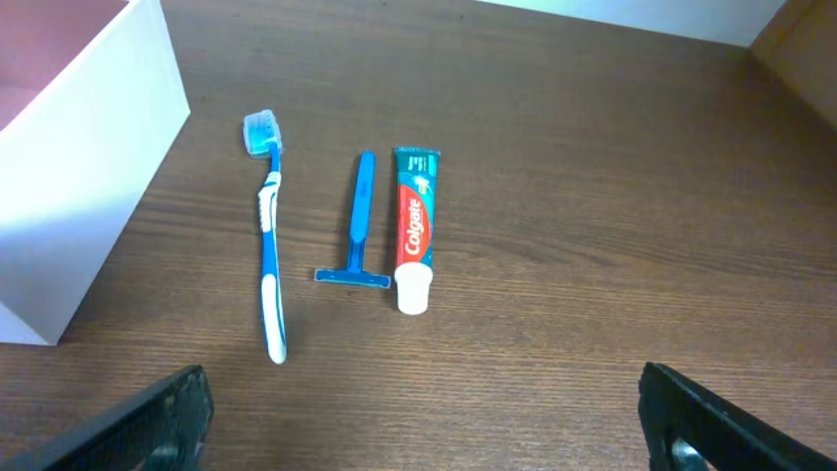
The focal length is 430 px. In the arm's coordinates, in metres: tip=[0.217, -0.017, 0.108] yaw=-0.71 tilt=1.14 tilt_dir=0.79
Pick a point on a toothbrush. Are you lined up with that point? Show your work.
Toothbrush: pixel (263, 138)
Where the gripper would land if it went straight down: below the image
Error right in the image ≈ -0.094 m
Error up in the image ≈ 0.213 m
Image right, in the arm's axes = (cos(yaw), sin(yaw)) = (cos(-0.71), sin(-0.71)) = (0.758, -0.652)
Image up, in the arm's axes = (-sin(yaw), cos(yaw)) = (0.652, 0.758)
Move = error right × image right + error up × image up = -0.094 × (0.758, -0.652) + 0.213 × (0.652, 0.758) = (0.068, 0.223) m
New position = tip + move = (0.217, -0.017) + (0.068, 0.223) = (0.285, 0.206) m
Length of the move = √(0.068² + 0.223²) = 0.233 m
Lined up (within 0.02 m)? 0.233 ≥ 0.02, so no
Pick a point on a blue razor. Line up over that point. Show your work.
Blue razor: pixel (353, 276)
Where the gripper would land if it went straight down: below the image
Error right in the image ≈ -0.018 m
Error up in the image ≈ 0.108 m
Image right, in the arm's axes = (cos(yaw), sin(yaw)) = (cos(-0.71), sin(-0.71)) = (0.758, -0.652)
Image up, in the arm's axes = (-sin(yaw), cos(yaw)) = (0.652, 0.758)
Move = error right × image right + error up × image up = -0.018 × (0.758, -0.652) + 0.108 × (0.652, 0.758) = (0.057, 0.094) m
New position = tip + move = (0.217, -0.017) + (0.057, 0.094) = (0.274, 0.077) m
Length of the move = √(0.057² + 0.094²) = 0.110 m
Lined up before moving (within 0.02 m)? 0.110 ≥ 0.02, so no
